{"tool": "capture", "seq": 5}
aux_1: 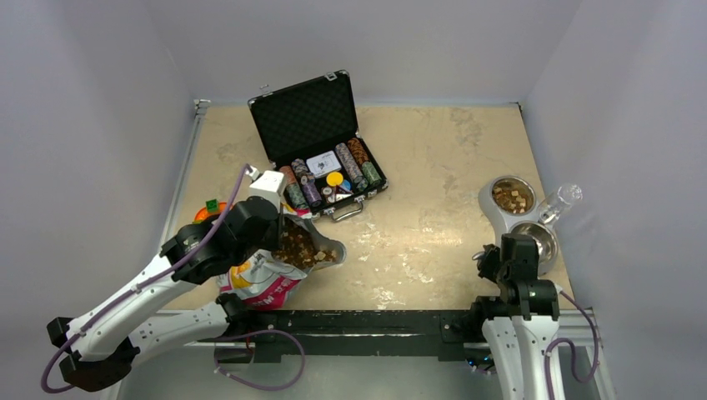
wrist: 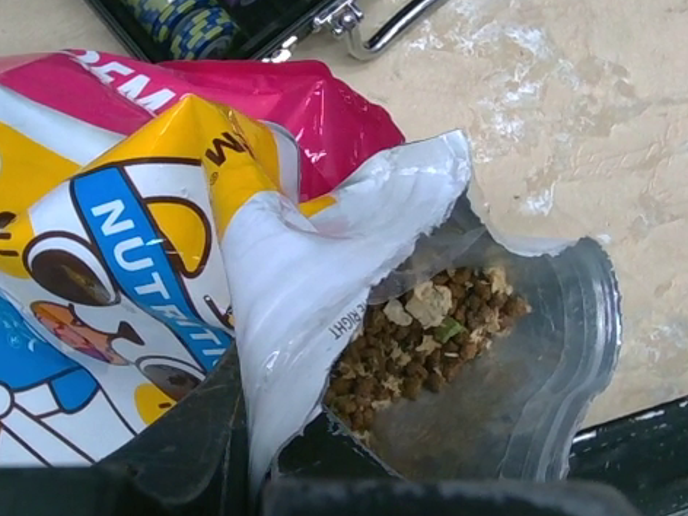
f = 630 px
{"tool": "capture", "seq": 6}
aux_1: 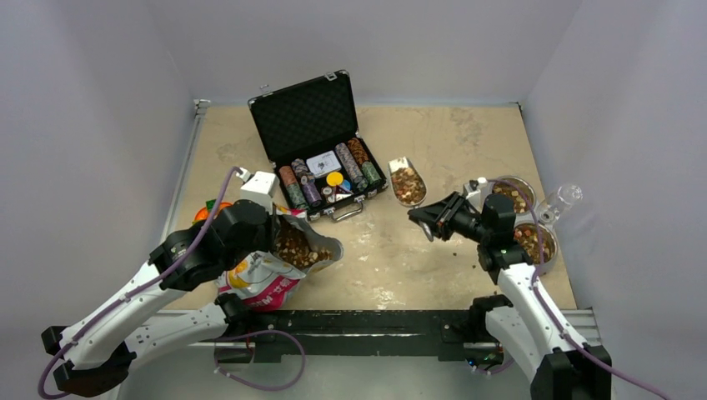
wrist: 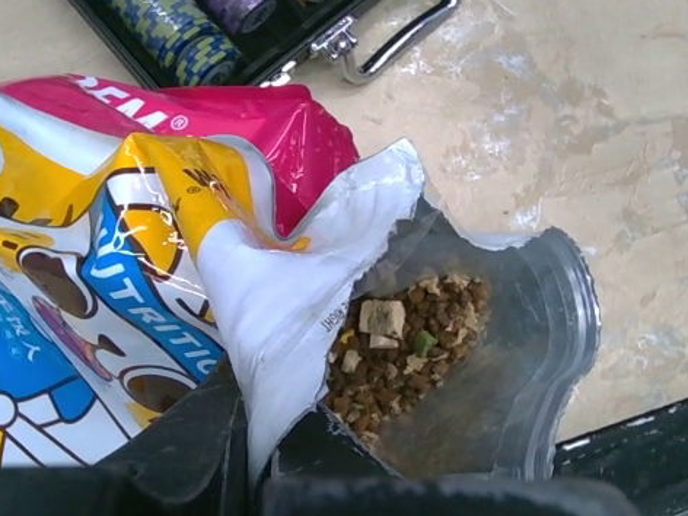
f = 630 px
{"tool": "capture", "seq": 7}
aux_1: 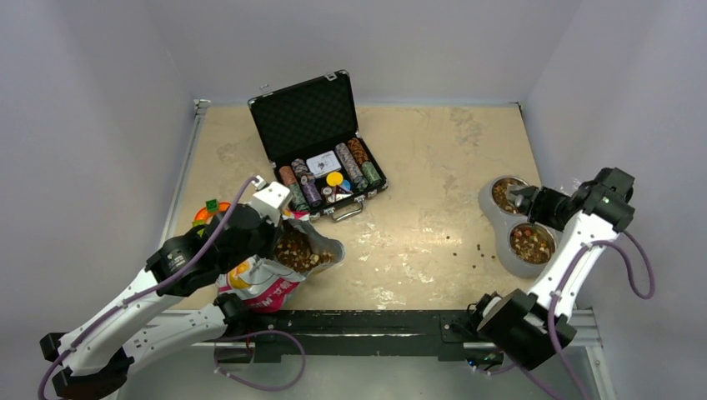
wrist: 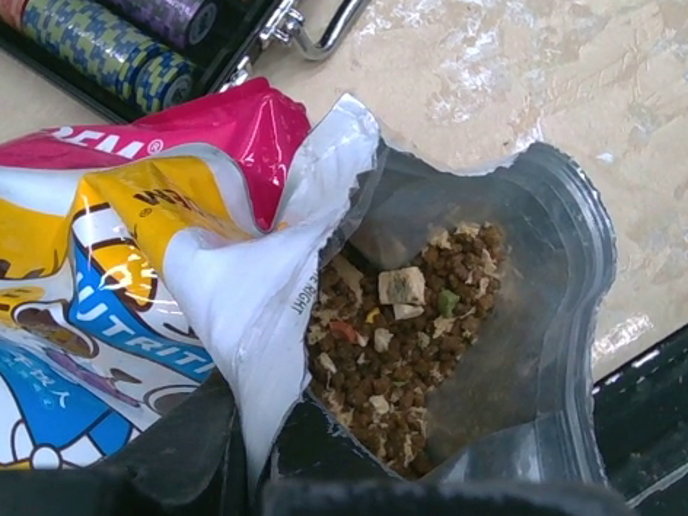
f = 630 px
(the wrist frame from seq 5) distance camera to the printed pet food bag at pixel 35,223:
0.130 meters
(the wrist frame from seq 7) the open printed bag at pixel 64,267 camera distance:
0.129 meters
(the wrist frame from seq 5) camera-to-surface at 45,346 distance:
0.155 meters
